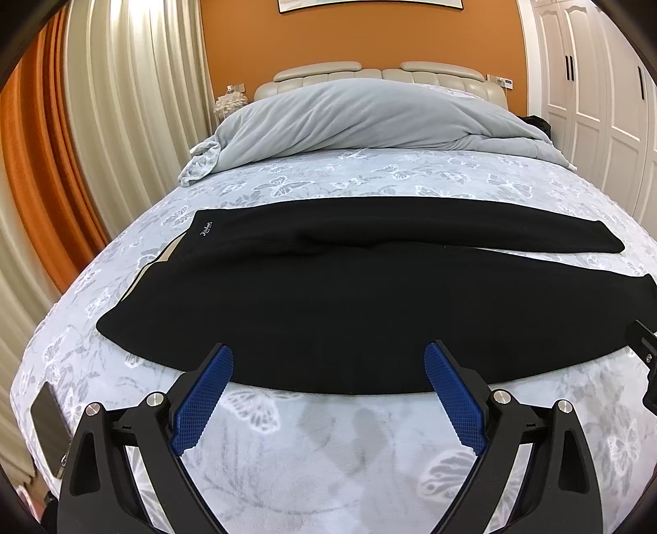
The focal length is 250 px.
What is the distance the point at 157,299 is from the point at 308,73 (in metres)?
1.732

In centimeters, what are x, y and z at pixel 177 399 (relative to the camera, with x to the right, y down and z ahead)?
(-5.3, 4.3, 6.8)

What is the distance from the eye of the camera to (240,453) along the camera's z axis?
5.62 inches

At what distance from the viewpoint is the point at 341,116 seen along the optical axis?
2.246 ft

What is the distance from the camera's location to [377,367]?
7.28 inches

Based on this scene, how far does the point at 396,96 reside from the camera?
646 mm

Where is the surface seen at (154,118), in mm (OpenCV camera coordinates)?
(-1106, -992, 1073)

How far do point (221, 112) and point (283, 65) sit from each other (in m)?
0.598

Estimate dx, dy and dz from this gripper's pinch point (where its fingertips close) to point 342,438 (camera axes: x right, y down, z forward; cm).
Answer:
(0.9, 7.8, 2.0)

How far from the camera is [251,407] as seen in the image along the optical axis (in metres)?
0.174

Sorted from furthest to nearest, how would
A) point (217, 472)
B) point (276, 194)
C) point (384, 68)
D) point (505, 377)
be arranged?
point (384, 68), point (276, 194), point (505, 377), point (217, 472)

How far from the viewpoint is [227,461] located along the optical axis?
137 mm

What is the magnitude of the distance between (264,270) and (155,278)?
171 millimetres

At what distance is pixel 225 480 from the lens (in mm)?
124

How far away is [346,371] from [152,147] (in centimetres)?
170.5

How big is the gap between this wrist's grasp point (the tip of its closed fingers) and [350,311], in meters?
0.101

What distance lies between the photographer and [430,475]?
11.8 cm

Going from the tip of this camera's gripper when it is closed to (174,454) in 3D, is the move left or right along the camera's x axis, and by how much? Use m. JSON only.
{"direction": "left", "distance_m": 0.043}

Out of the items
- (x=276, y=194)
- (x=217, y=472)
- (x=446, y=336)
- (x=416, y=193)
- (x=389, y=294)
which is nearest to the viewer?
(x=217, y=472)

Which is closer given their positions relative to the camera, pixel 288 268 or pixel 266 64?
pixel 288 268

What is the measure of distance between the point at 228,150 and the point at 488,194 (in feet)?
2.590

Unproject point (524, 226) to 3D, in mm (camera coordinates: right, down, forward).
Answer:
(296, -75, 298)

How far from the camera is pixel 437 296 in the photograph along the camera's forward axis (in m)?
0.229

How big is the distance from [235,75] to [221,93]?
20.7 centimetres

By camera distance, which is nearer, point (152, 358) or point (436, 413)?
point (436, 413)

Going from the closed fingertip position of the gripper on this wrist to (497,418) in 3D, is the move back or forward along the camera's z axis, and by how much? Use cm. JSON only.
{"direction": "back", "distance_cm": 7.1}

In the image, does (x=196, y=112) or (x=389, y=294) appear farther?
(x=196, y=112)
